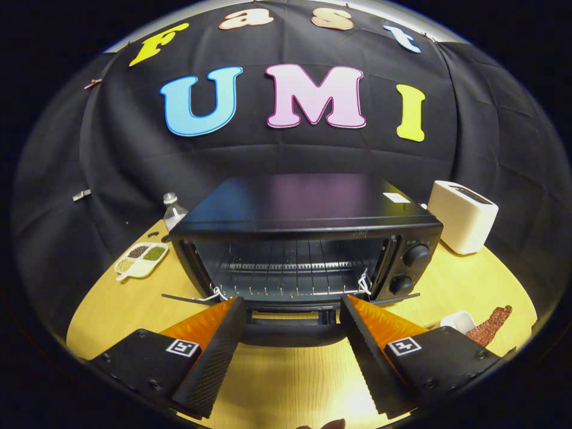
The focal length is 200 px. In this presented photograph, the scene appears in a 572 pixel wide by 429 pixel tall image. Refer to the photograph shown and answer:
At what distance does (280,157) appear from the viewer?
25.96 inches

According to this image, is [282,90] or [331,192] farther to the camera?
[282,90]

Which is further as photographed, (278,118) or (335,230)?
(278,118)

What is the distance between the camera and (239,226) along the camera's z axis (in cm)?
19.5

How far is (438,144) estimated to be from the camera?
2.017 feet

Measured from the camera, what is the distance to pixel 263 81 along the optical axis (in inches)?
20.49

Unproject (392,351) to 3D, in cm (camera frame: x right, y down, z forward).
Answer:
(4.5, 6.6, 5.2)

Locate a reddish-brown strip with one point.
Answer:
(491, 325)

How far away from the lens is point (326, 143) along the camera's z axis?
25.04 inches

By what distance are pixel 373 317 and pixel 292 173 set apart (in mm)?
639

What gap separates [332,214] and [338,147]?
20.79 inches

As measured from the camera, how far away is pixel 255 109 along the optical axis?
1.881ft

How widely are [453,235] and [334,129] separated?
54.1 centimetres

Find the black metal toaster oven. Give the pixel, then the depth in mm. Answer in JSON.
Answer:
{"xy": [308, 238], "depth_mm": 186}

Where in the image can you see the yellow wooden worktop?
(478, 280)

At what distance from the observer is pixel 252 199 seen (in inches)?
10.27

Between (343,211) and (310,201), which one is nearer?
(343,211)

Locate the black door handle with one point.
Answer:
(292,322)

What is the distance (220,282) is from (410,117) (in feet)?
2.88

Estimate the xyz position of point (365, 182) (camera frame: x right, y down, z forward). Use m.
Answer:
(0.140, -0.067, 0.323)

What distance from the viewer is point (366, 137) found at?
620mm

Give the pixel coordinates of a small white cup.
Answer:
[459, 320]
